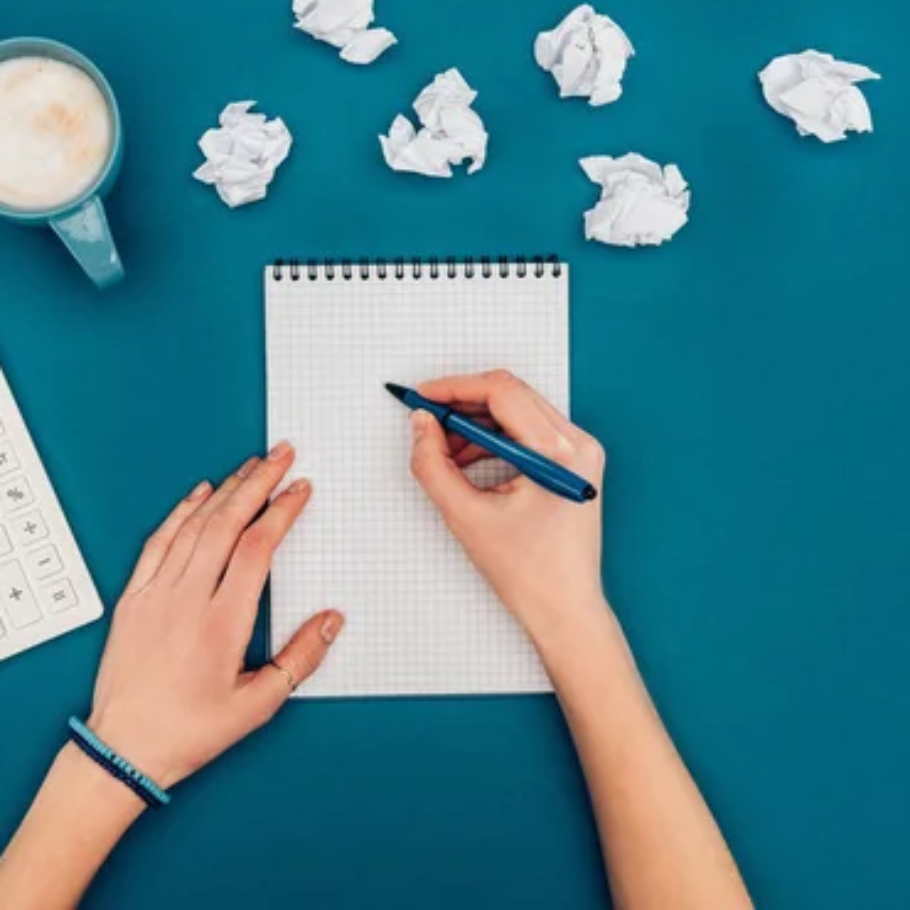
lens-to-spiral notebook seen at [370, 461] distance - 84.7 centimeters.
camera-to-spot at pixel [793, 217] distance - 85.1 centimeters.
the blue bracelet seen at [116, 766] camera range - 81.7 centimeters.
